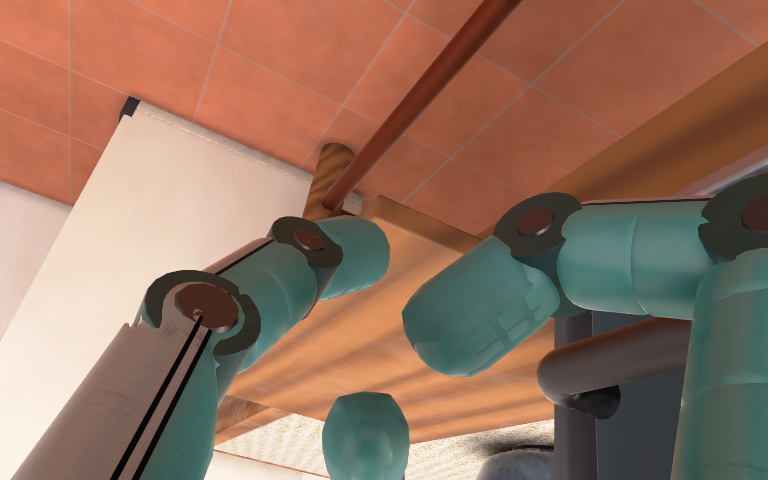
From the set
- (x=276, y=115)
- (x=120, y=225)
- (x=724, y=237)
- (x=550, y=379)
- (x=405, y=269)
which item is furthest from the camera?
(x=276, y=115)

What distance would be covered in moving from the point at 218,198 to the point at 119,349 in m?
1.346

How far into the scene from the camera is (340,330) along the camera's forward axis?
0.360 m

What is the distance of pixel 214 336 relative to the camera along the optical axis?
8.1cm

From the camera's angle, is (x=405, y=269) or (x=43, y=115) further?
(x=43, y=115)

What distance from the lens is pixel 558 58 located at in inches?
41.82

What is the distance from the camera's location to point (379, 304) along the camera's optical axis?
31.3cm

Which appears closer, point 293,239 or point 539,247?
point 539,247

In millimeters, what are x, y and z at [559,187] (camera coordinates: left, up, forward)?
(-95, 28, 296)

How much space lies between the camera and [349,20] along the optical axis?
3.494 feet

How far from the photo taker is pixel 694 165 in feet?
0.718

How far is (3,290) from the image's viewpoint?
172.0 cm

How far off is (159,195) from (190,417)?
52.43 inches

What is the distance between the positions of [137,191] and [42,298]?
31.1 centimetres

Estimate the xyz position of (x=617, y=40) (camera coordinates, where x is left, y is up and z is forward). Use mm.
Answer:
(-432, 369, 1008)

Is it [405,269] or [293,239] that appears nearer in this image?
[293,239]

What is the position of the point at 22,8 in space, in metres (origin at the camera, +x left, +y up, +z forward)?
(0.778, 0.498, 1.173)

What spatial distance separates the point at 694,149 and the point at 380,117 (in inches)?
43.24

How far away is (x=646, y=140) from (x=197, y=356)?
234 millimetres

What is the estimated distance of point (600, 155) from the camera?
274 millimetres

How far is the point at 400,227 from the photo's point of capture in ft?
0.789

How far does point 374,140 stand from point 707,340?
3.348 ft

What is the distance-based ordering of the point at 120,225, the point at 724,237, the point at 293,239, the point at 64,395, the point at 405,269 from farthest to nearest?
1. the point at 120,225
2. the point at 64,395
3. the point at 405,269
4. the point at 293,239
5. the point at 724,237
